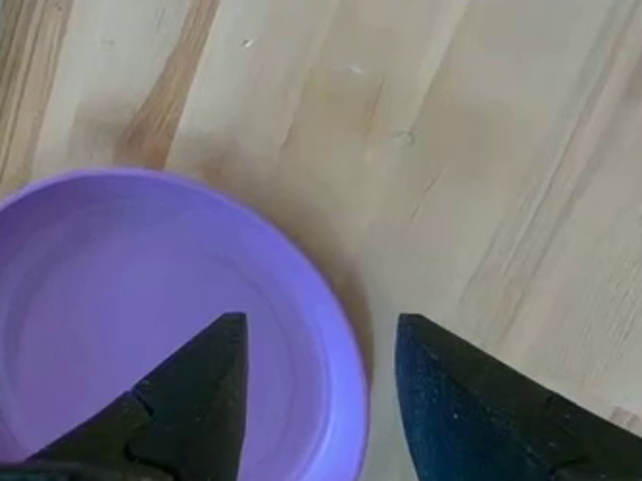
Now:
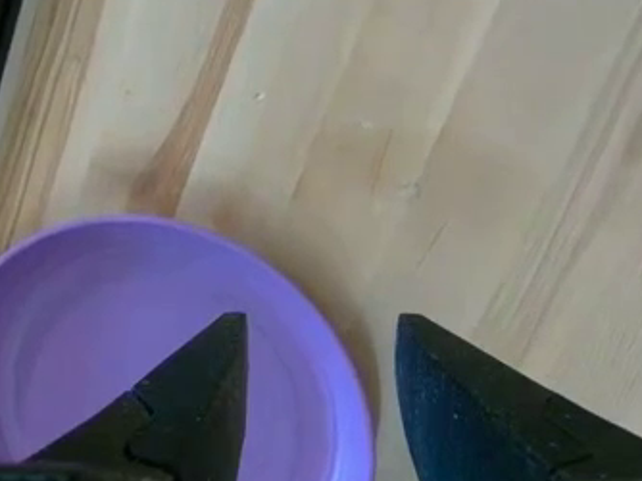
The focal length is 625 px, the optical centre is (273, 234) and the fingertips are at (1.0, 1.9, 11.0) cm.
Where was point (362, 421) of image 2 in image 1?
[356, 376]
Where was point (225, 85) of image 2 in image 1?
[211, 34]
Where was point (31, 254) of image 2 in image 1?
[19, 211]
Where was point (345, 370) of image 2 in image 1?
[339, 325]
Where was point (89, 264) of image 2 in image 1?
[78, 220]
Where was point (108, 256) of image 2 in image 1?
[97, 212]
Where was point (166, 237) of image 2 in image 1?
[155, 190]
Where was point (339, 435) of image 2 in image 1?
[333, 393]
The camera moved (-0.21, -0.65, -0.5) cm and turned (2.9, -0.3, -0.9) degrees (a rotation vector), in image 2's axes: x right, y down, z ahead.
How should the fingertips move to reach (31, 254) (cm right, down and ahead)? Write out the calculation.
In image 1: (19, 211)
Lens distortion: small
Corrected for the turn = (19, 211) rotated by (-2.9, 0.3, 0.9) degrees = (23, 239)
Shift in y = 239 - 254 = -15 px
Pixels from centre = 239 - 234 = 5 px
Depth = (focal length × move down - pixels from centre × move ahead) / shift = (625 × (-0.65) - 5 × (-0.5)) / (-15) = (-406.25 - (-2.5)) / (-15) = -403.75 / (-15) = 26.9 cm
Right of the camera = (x - centre x) × depth / focal length = (31 - 273) × 26.9 / 625 = -10.4 cm
Down from the camera = (y - centre y) × depth / focal length = (254 - 234) × 26.9 / 625 = 0.9 cm
From the fingertips = (right, down, depth) - fingertips = (-10.4, 0.9, 26.9) - (1.0, 1.9, 11.0) = (-11.4, -1.0, 15.9) cm
Is that point where the fingertips would close? no
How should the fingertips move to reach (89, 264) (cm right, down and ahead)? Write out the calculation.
In image 1: (78, 220)
Lens distortion: small
Corrected for the turn = (78, 220) rotated by (-2.9, 0.3, 0.9) degrees = (82, 249)
Shift in y = 249 - 264 = -15 px
Pixels from centre = 249 - 234 = 15 px
Depth = (focal length × move down - pixels from centre × move ahead) / shift = (625 × (-0.65) - 15 × (-0.5)) / (-15) = (-406.25 - (-7.5)) / (-15) = -398.75 / (-15) = 26.6 cm
Right of the camera = (x - centre x) × depth / focal length = (89 - 273) × 26.6 / 625 = -7.8 cm
Down from the camera = (y - centre y) × depth / focal length = (264 - 234) × 26.6 / 625 = 1.3 cm
From the fingertips = (right, down, depth) - fingertips = (-7.8, 1.3, 26.6) - (1.0, 1.9, 11.0) = (-8.8, -0.6, 15.6) cm
Is that point where the fingertips would close? no
